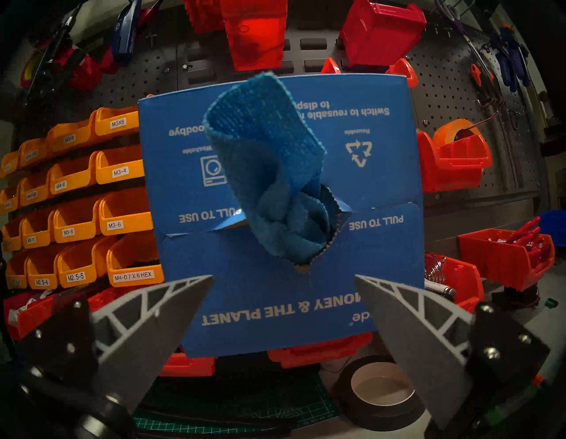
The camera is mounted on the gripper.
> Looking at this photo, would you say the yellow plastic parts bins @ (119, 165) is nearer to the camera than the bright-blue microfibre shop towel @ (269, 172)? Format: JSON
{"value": false}
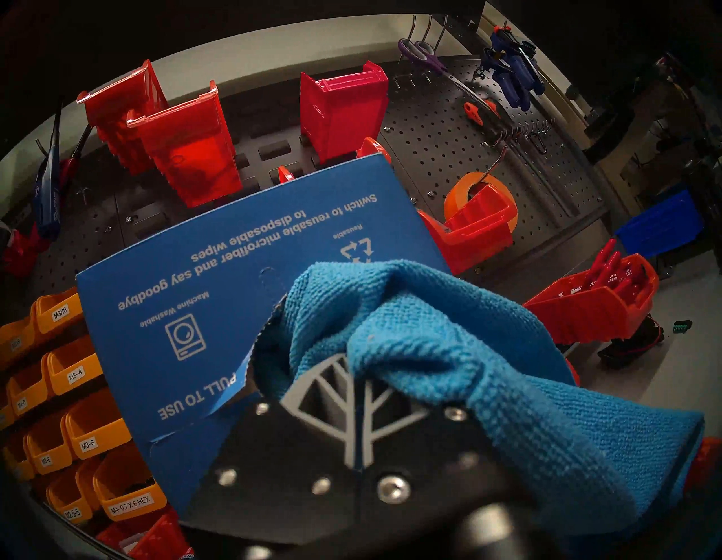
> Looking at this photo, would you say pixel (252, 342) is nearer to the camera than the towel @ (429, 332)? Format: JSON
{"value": false}
